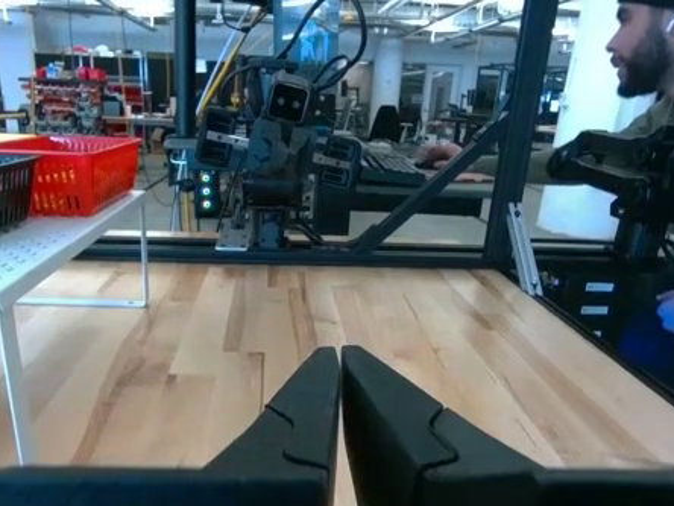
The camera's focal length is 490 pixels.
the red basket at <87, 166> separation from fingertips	36.3cm
